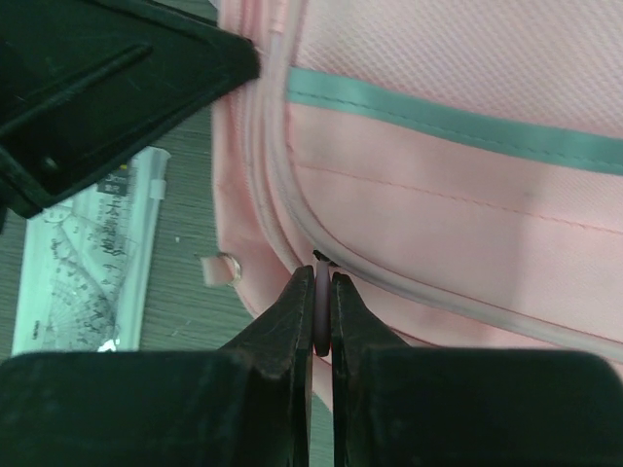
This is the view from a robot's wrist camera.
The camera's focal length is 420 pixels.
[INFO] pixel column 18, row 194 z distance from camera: 11.6 cm
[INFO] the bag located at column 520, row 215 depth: 14.6 cm
